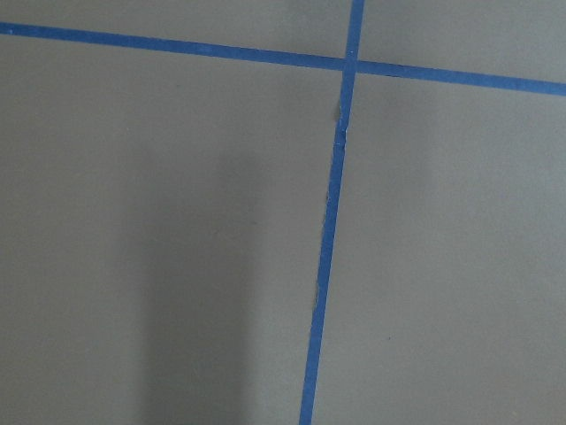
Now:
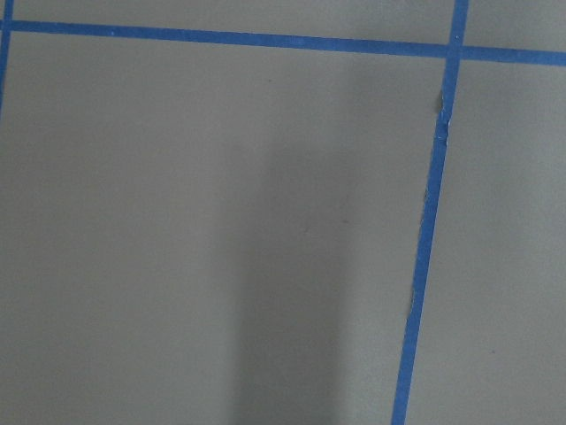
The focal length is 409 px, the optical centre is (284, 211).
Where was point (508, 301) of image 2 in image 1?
[401, 292]
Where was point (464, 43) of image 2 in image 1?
[359, 58]
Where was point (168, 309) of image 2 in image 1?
[76, 316]
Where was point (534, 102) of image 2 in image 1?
[419, 113]
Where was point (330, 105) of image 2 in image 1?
[237, 112]
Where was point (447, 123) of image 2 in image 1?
[344, 131]
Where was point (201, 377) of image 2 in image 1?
[112, 384]
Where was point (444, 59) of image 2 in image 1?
[341, 72]
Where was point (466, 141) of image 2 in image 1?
[361, 147]
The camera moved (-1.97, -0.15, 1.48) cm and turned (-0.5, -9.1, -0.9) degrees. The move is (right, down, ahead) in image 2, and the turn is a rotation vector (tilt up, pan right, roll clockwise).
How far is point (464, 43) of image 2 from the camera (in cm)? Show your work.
In image 1: (359, 58)
Lens distortion: small
Without the rotation = (359, 58) rotated by (0.5, 9.1, 0.9) degrees = (432, 49)
Shift in x = 432 - 464 = -32 px
Pixels from centre = 432 - 284 = 148 px
Depth = (focal length * move right - pixels from centre * move ahead) / shift = (409 * (-1.97) - 148 * 1.48) / (-32) = (-805.73 - 219.04) / (-32) = -1024.77 / (-32) = 32.0 cm
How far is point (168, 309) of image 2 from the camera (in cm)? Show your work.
In image 1: (76, 316)
Lens distortion: small
Without the rotation = (76, 316) rotated by (0.5, 9.1, 0.9) degrees = (151, 303)
Shift in x = 151 - 168 = -17 px
Pixels from centre = 151 - 284 = -133 px
Depth = (focal length * move right - pixels from centre * move ahead) / shift = (409 * (-1.97) - (-133) * 1.48) / (-17) = (-805.73 - (-196.84)) / (-17) = -608.89 / (-17) = 35.8 cm
